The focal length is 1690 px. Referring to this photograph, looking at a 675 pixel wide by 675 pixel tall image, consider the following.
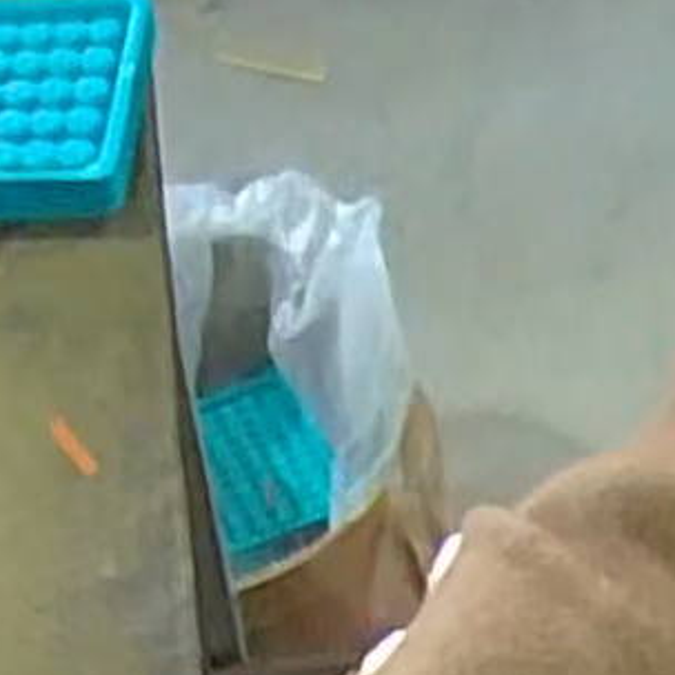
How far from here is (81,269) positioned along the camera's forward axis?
0.50 meters

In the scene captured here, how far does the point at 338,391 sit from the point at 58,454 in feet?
2.01

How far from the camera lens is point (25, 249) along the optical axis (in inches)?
19.98

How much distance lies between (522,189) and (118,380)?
1354 millimetres

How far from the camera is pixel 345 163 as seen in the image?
68.51 inches

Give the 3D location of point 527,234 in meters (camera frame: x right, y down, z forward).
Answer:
(0.200, -0.108, 1.801)

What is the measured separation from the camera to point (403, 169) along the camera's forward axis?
68.83 inches

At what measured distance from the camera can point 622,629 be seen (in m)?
0.28

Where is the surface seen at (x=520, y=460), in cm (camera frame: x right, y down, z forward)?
(14.4, 9.7, 132.4)

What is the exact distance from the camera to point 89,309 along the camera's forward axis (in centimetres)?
48.9

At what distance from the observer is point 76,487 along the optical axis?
1.446 feet

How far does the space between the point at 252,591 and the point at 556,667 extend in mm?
662

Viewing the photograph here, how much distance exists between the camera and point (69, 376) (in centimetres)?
46.7

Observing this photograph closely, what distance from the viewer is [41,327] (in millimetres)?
483

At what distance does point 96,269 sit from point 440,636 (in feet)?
0.80

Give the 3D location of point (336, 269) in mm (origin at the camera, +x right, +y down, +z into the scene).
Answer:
(-1, -41, 1026)
